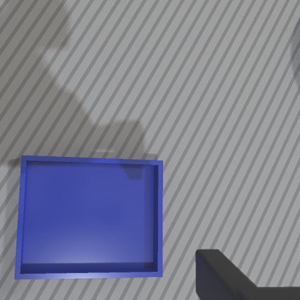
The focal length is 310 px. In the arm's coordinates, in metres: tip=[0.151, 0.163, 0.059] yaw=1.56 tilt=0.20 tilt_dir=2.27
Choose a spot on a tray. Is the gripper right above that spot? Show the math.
Tray: pixel (89, 218)
Where the gripper would land: (73, 234)
Error right in the image ≈ 0.012 m
Error up in the image ≈ 0.011 m
Image right, in the arm's axes = (cos(yaw), sin(yaw)) = (cos(1.56), sin(1.56)) = (0.011, 1.000)
Image up, in the arm's axes = (-sin(yaw), cos(yaw)) = (-1.000, 0.011)
Move = error right × image right + error up × image up = 0.012 × (0.011, 1.000) + 0.011 × (-1.000, 0.011) = (-0.011, 0.012) m
Target = tip + move = (0.151, 0.163) + (-0.011, 0.012) = (0.140, 0.175) m
Distance to move = √((-0.011)² + 0.012²) = 0.016 m
Lined up (within 0.02 m)? 0.016 < 0.02, so yes
